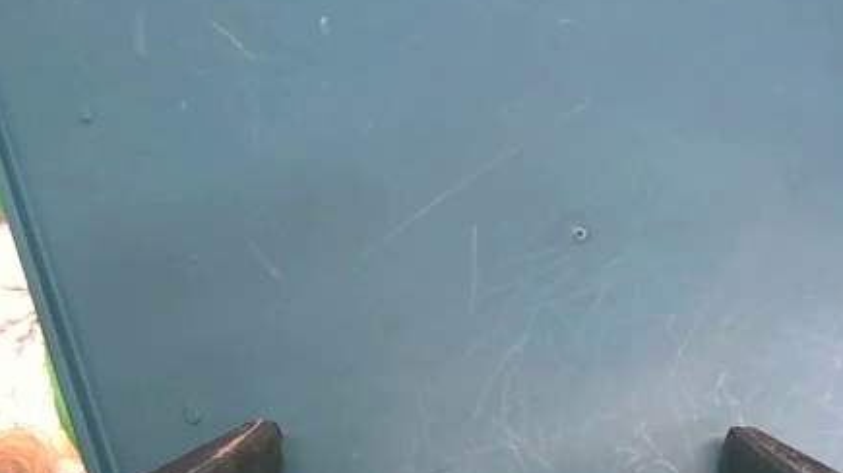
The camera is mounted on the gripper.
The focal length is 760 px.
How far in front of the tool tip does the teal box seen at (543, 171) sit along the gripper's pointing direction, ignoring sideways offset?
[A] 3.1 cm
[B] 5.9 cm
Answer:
[B] 5.9 cm
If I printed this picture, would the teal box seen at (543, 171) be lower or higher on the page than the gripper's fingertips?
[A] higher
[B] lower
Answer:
[A] higher
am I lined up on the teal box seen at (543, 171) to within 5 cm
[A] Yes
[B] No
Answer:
[A] Yes
